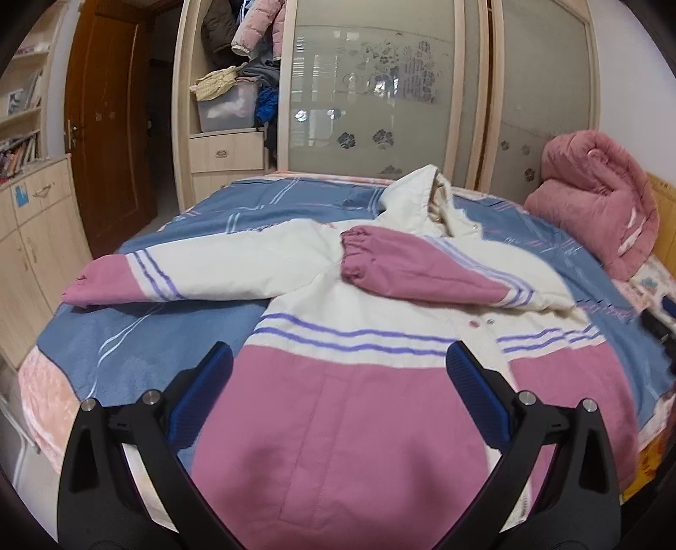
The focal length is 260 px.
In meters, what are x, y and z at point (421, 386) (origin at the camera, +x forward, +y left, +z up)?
(0.216, -0.077, -0.109)

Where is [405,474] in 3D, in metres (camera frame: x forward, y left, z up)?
(0.150, -0.052, -0.158)

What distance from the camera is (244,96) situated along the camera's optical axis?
1.005 m

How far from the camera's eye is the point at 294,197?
0.722m

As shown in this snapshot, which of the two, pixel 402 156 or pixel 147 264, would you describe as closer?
pixel 147 264

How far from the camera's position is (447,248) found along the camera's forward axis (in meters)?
0.433

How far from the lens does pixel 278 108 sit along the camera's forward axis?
981 millimetres

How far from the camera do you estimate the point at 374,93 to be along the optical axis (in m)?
0.941

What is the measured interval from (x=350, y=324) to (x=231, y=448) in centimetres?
17.6

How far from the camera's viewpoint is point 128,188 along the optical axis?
1.477 m

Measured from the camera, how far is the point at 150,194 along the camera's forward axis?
5.833ft

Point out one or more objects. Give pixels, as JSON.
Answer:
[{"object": "brown door", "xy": [110, 127]}]

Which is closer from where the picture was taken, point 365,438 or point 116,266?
point 365,438

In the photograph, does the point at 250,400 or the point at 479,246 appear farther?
the point at 479,246

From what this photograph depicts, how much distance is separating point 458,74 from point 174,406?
135.3 centimetres

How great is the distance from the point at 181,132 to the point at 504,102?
64.09 inches

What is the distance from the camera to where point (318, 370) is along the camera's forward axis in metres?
0.220

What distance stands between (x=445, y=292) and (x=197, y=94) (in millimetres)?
1402
